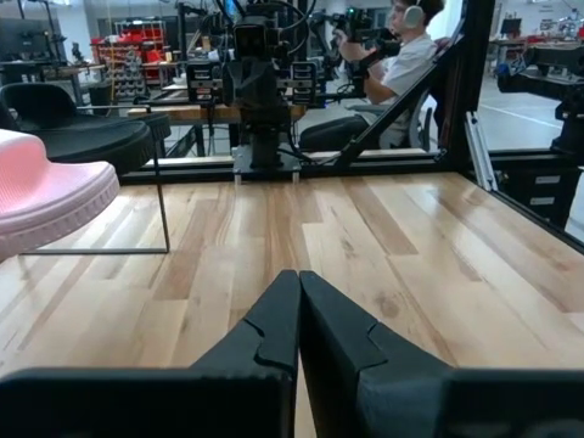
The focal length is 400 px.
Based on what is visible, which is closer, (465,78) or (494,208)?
(494,208)

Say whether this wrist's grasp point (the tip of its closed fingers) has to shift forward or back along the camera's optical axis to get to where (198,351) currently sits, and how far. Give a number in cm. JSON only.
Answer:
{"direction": "forward", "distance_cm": 22.8}

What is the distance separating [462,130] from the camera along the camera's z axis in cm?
74.8

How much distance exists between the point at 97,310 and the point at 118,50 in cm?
566.5

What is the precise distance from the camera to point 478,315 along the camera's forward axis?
38.3cm

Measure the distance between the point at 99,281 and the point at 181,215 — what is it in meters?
0.191

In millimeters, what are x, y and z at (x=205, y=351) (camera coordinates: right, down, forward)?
(-76, 115, 338)

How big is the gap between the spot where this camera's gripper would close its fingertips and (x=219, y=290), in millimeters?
328

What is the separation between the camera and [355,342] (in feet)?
0.221

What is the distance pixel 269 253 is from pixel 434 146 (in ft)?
1.860

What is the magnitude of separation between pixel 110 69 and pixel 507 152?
18.364 feet

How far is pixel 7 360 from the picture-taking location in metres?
0.323

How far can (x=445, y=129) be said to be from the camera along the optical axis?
0.767 meters

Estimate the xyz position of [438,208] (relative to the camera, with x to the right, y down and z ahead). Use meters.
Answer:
(0.224, -0.016, 0.618)

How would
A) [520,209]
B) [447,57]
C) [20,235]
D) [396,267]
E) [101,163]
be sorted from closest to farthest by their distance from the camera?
1. [20,235]
2. [101,163]
3. [396,267]
4. [520,209]
5. [447,57]

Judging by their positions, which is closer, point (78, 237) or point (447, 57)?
point (78, 237)

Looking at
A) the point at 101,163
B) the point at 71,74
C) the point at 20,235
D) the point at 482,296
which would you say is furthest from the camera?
the point at 71,74

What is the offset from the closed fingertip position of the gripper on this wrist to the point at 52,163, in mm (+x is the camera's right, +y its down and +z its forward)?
(-159, -56, 137)

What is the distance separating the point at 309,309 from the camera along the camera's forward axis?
0.282 feet

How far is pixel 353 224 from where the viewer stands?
0.569m

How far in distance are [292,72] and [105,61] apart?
5.581 m

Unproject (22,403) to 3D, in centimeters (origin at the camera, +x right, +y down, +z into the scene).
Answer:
(-2.4, 1.6, 3.3)

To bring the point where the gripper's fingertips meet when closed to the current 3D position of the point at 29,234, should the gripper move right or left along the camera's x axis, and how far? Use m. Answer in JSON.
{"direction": "left", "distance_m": 0.121}

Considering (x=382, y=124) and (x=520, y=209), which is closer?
(x=520, y=209)

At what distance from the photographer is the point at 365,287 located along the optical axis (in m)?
0.424

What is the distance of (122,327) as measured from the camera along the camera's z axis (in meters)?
0.364

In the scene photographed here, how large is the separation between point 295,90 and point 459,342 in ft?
1.268
